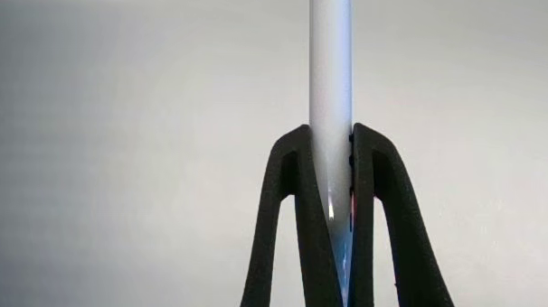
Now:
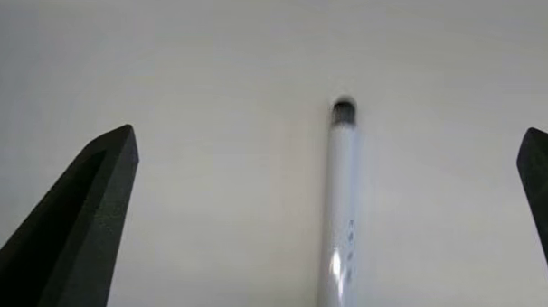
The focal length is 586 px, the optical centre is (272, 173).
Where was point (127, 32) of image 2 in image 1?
[166, 37]
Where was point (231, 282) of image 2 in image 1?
[244, 216]
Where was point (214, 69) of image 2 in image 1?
[230, 64]
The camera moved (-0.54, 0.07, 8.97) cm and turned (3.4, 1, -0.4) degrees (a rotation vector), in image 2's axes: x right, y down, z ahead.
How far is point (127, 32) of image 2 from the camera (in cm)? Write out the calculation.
In image 1: (166, 37)
Lens distortion: small
Corrected for the turn = (166, 37) rotated by (-3.4, -1, 0.4) degrees = (158, 72)
Shift in y = 72 − 32 = 40 px
Pixels from centre = 72 − 173 = -101 px
Depth = (focal length × move down − pixels from centre × move ahead) ÷ shift = (586 × 0.07 − (-101) × 8.97) ÷ 40 = (41.02 − (-905.97)) ÷ 40 = 946.99 ÷ 40 = 23.7 cm
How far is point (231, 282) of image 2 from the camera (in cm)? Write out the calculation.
In image 1: (244, 216)
Lens distortion: small
Corrected for the turn = (244, 216) rotated by (-3.4, -1, 0.4) degrees = (233, 251)
Shift in y = 251 − 282 = -31 px
Pixels from centre = 251 − 173 = 78 px
Depth = (focal length × move down − pixels from centre × move ahead) ÷ shift = (586 × 0.07 − 78 × 8.97) ÷ (-31) = (41.02 − 699.66) ÷ (-31) = -658.64 ÷ (-31) = 21.2 cm
